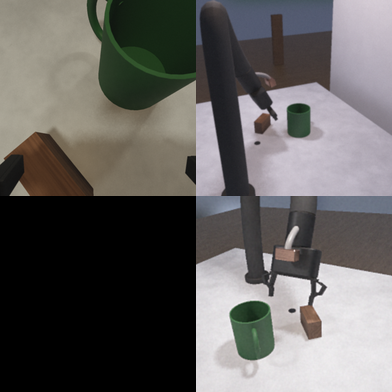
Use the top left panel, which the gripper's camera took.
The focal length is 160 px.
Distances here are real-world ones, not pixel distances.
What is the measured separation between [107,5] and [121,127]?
127 mm

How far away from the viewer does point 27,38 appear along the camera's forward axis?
0.215m

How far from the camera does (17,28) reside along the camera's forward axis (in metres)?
0.218

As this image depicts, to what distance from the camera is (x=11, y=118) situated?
7.32 inches

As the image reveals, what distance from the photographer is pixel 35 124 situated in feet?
0.607

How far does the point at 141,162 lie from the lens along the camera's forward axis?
17.9cm

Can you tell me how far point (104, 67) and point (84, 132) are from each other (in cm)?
8.2

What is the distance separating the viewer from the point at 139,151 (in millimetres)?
182

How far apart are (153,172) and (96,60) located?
0.487 ft

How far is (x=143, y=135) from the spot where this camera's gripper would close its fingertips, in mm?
100

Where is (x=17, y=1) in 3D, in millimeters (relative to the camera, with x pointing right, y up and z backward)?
(-118, 142, -230)

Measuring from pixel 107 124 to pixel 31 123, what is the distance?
0.294 feet

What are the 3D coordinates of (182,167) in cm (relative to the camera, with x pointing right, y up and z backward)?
(9.3, -7.7, -18.0)

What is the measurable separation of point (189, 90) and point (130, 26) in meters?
0.109

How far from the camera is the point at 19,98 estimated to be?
19.3 cm

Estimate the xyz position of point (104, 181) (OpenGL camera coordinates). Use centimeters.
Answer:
(0.7, -9.0, -17.3)

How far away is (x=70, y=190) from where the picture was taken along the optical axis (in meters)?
0.126

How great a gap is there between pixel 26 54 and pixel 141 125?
172mm

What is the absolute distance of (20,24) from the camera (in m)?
0.220
